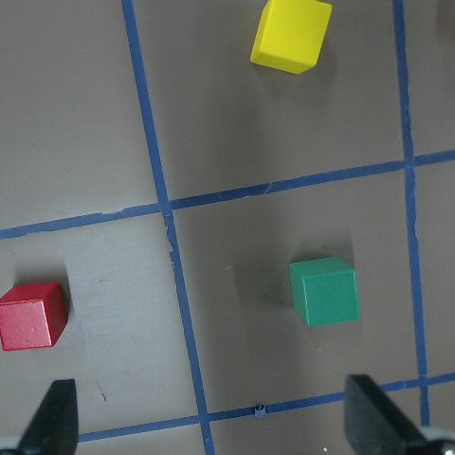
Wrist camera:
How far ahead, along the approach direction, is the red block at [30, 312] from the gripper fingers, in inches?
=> 9.4 inches
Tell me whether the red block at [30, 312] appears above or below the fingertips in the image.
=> above
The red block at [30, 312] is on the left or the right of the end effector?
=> left
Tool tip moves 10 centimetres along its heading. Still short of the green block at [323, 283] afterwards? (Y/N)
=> Y
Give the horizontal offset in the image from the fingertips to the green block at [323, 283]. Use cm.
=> 12.2 centimetres to the right
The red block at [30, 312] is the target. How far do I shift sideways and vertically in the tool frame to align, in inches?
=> 5.7 inches to the left, 1.8 inches down
